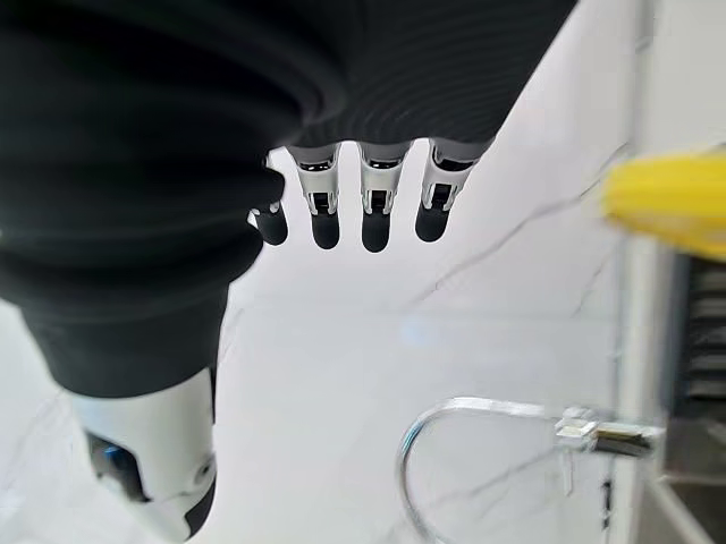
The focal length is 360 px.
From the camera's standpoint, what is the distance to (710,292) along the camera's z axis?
0.358m

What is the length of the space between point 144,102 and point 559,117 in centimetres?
65.0

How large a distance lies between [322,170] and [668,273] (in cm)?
41.2

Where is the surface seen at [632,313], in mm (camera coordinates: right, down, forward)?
(399, 31, 494)

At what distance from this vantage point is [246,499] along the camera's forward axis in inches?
31.63

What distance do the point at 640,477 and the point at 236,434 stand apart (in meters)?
0.712

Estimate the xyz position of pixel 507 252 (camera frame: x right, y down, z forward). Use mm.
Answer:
(263, -62, 577)

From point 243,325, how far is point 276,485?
35.3cm

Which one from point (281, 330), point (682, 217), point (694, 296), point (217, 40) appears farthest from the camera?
point (281, 330)

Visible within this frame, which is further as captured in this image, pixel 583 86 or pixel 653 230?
pixel 583 86

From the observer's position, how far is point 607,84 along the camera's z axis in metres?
0.509

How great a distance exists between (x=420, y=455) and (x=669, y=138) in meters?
0.590

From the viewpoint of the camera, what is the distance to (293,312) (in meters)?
0.719

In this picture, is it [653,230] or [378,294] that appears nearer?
[653,230]

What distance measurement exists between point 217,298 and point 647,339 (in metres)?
0.539

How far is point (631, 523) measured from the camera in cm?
46.2

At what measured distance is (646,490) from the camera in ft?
1.439

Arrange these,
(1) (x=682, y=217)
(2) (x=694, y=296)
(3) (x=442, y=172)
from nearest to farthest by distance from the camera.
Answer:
1. (3) (x=442, y=172)
2. (1) (x=682, y=217)
3. (2) (x=694, y=296)

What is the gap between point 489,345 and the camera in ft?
1.966

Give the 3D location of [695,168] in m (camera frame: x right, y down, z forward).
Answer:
(0.191, -0.067, 0.191)

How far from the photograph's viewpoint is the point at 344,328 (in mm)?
685

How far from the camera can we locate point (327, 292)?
27.18 inches
